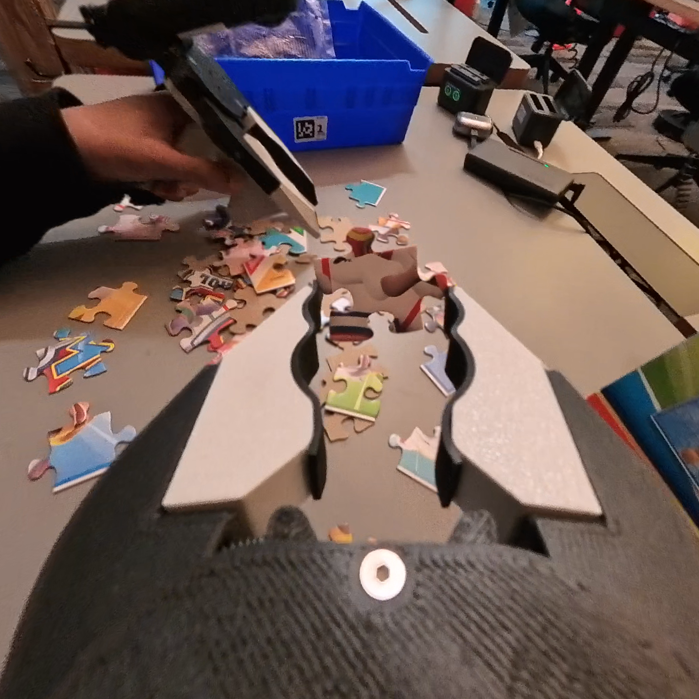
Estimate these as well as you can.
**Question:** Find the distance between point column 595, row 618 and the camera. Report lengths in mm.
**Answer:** about 46 millimetres

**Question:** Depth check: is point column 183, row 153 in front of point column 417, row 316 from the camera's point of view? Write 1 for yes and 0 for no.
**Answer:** 0

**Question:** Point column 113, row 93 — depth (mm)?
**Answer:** about 471 millimetres

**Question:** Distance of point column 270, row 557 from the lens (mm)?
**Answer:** about 56 millimetres

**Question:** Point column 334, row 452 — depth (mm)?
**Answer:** about 251 millimetres

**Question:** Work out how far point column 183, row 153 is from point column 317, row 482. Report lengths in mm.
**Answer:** about 280 millimetres

